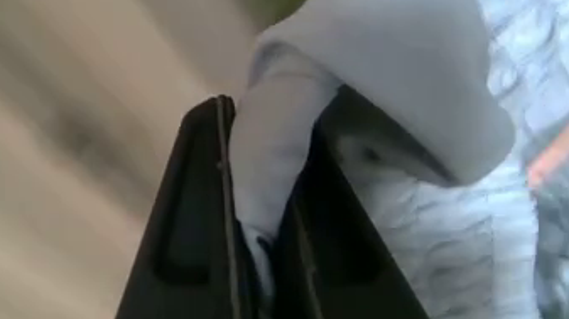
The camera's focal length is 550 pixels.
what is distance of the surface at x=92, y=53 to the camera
I'd estimate 742mm.
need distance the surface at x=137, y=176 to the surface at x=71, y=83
Roughly 197mm.
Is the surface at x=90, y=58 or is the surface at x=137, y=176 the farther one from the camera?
The surface at x=137, y=176.
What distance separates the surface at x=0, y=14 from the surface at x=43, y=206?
Approximately 321mm.
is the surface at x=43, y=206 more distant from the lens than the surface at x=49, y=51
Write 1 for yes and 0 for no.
1
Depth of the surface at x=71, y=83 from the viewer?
About 726mm.
